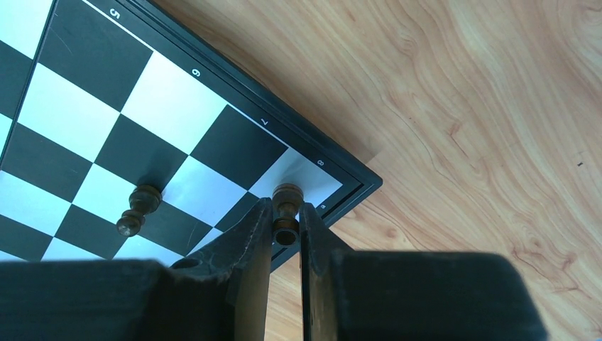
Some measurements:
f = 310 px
0.08 metres — is the spot at pixel (268,199) closer than that to the camera? (yes/no)

no

The spot at pixel (551,28) is how far from the camera? Measure in m. Digits only.

0.136

If I drew a straight line from the spot at pixel (555,42) to the spot at pixel (268,199), how long would it be? Measure in m. Digits only.

0.153

Distance between the spot at pixel (574,239) and the spot at pixel (551,28) please
Measure in m. Digits only.

0.159

For this image, determine the depth of the spot at pixel (419,118). Measure in m. Digits only.

0.161

Can you tell me which is farther away, the spot at pixel (574,129) or the spot at pixel (304,131)?

spot at pixel (574,129)

Find which of the spot at pixel (574,239) and the spot at pixel (555,42) lies farther from the camera.

spot at pixel (574,239)

Determine the distance from the spot at pixel (304,131) to the spot at pixel (419,118). Measure in m. Digits only.

0.065

